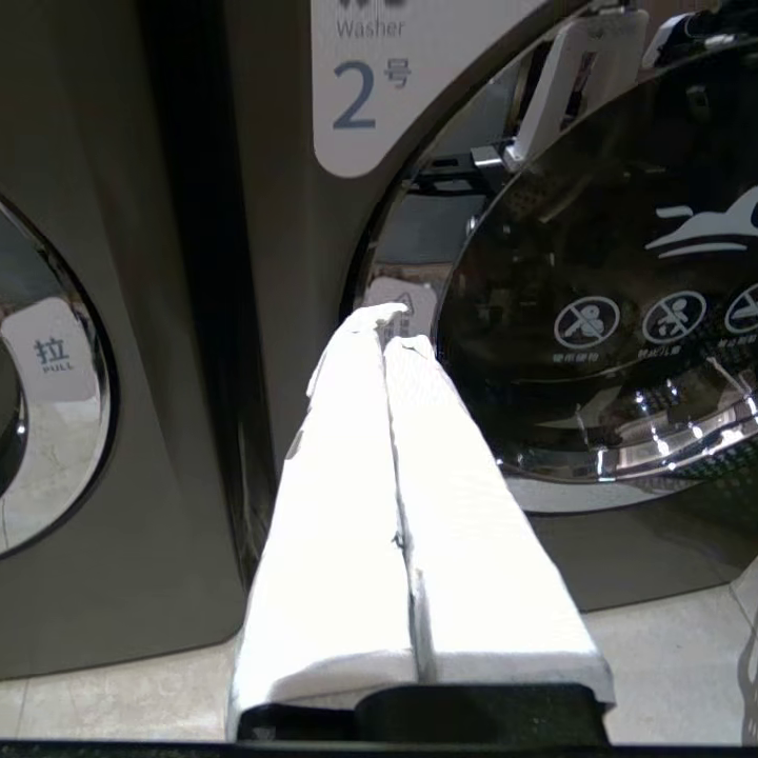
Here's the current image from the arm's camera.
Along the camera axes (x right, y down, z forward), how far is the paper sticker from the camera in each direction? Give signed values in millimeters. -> (-208, -41, 522)
